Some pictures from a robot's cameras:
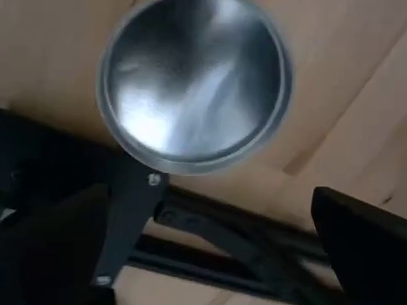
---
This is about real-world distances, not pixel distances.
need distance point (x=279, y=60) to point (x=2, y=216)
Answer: 19.0 cm
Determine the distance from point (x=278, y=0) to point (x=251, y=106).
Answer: 11.0 cm
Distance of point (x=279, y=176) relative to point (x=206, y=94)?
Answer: 16.3 cm
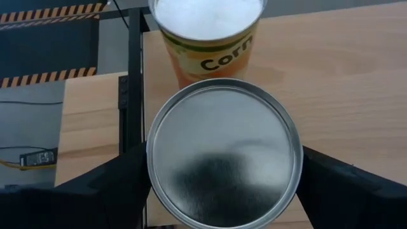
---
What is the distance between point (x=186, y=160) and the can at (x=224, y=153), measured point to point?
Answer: 1.6 cm
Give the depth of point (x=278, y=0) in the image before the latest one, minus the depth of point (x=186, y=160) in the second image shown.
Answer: 10.2 cm
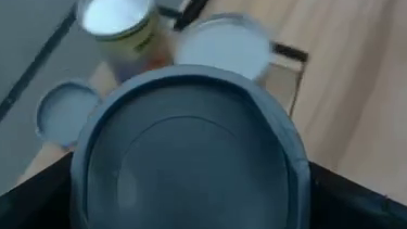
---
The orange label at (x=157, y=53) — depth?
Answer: 30.9 cm
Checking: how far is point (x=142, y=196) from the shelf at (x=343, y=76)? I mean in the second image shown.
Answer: 20.5 cm
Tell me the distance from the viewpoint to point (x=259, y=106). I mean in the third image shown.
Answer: 9.6 cm
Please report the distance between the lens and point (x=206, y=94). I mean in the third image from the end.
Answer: 10.9 cm
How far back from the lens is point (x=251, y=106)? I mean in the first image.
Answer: 11.2 cm
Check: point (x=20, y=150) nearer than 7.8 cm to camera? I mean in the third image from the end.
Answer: nope
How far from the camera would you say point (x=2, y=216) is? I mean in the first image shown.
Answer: 19.5 cm
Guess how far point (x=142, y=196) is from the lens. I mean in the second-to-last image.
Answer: 8.9 cm
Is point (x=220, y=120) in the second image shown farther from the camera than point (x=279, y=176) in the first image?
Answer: nope
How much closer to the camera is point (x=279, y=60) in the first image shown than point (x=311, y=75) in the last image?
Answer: 40.4 cm
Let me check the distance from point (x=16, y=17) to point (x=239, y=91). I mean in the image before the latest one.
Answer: 196.6 cm
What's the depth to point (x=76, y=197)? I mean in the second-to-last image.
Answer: 4.9 cm
